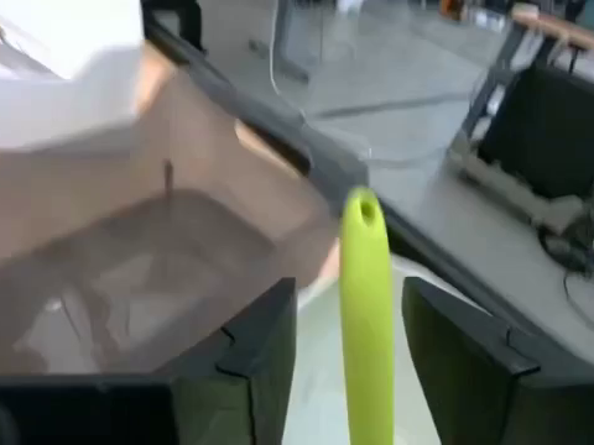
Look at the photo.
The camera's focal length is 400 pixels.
Query: Could you estimate how far the lime-green utensil at (365, 291) is from the camera? Answer in centimeters. Format: JSON
Result: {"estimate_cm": 12.7}
Query: Give the depth of point (89, 73) relative to the camera. Answer in centimeters. Format: JSON
Result: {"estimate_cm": 25.1}
Query: how far away is point (543, 283) from the lime-green utensil at (365, 291)
Answer in centimeters. Format: JSON
Result: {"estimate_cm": 189.3}
Query: What's the distance to point (543, 283) from the camera position? Answer in centimeters. Format: JSON
Result: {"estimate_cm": 168.5}
Query: Could you estimate how far point (483, 144) is from the camera? Answer in centimeters. Format: JSON
Result: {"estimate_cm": 216.1}
Query: How far is point (114, 51) from me, looking through this camera? Answer in centimeters. Format: JSON
Result: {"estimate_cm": 25.1}
Query: Which sits in front relative to the camera, point (217, 129) or point (312, 20)? Format: JSON
Result: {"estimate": "point (217, 129)"}
Query: If you stretched a string from point (483, 144) straight to point (191, 286), how long would it be? Answer in centimeters. Format: JSON
Result: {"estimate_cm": 226.8}
